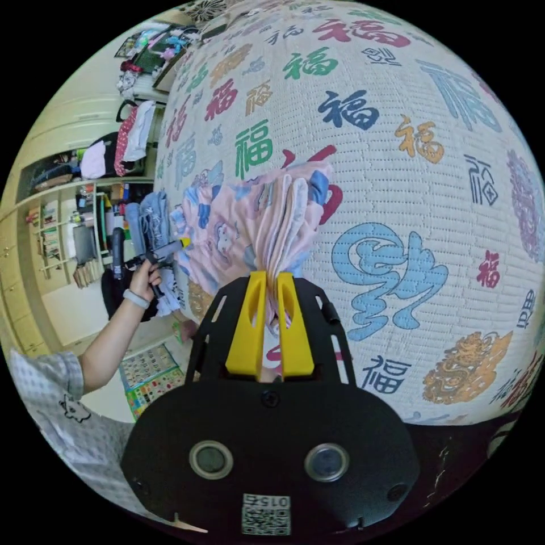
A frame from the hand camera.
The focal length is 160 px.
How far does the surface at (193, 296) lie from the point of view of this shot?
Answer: 45.9 centimetres
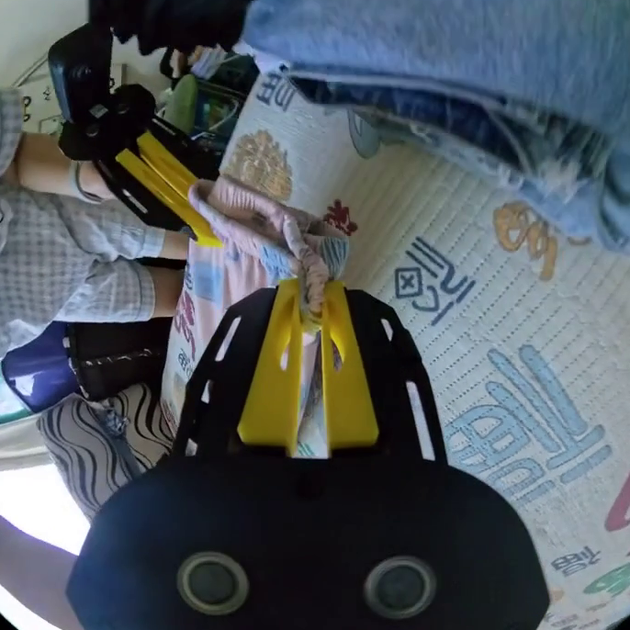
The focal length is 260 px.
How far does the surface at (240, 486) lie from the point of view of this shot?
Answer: 4.8 centimetres
